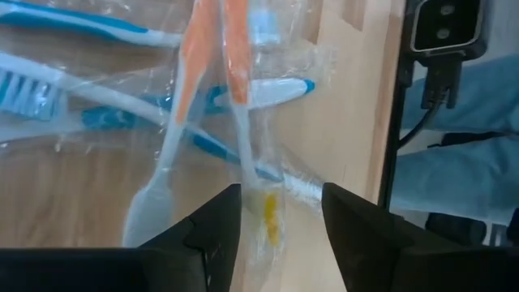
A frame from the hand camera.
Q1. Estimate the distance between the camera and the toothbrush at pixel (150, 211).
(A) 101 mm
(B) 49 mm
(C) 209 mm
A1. (A) 101 mm

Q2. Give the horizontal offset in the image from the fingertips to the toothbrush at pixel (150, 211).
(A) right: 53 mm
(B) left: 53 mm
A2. (B) left: 53 mm

